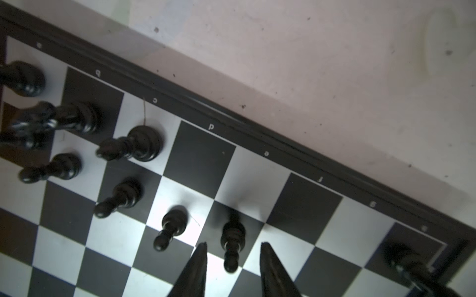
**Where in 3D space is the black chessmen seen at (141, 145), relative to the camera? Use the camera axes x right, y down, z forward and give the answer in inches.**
[-1.9, -0.2, 3.5]

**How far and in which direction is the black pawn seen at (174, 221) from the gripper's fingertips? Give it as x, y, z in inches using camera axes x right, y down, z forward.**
[-1.4, -0.5, 0.3]

